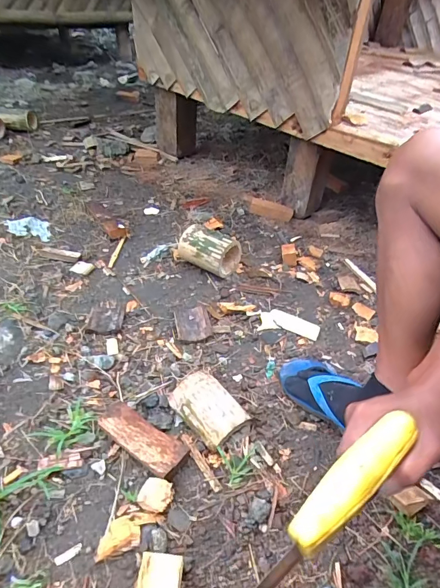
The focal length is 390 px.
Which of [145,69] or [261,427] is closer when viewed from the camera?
[261,427]

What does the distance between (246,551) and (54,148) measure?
65.54 inches

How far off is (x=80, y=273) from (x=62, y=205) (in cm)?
40.8

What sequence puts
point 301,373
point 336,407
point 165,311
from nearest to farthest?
point 336,407 → point 301,373 → point 165,311

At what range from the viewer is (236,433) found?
0.64m

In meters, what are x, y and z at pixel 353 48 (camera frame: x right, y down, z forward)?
(0.314, -0.574, 0.920)

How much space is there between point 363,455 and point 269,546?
0.30 metres

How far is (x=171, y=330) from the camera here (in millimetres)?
835

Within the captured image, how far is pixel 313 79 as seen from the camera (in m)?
0.96

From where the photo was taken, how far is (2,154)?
159.1cm

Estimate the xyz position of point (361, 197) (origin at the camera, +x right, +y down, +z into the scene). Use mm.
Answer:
(532, -363, 1472)

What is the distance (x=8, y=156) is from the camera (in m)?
1.58

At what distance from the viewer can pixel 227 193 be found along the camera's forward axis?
1.41 m

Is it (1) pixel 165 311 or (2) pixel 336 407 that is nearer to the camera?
(2) pixel 336 407

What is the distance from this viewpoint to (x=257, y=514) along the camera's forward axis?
0.55 metres

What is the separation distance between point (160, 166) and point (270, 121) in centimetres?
55.1

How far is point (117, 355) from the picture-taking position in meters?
0.76

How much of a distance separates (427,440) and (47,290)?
2.699 ft

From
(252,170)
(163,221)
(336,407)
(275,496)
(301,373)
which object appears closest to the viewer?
(275,496)

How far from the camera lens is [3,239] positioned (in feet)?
3.46

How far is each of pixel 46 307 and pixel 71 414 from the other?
11.96 inches

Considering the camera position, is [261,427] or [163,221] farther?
[163,221]

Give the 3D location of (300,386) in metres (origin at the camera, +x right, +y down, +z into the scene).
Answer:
(0.146, 0.166, 0.707)
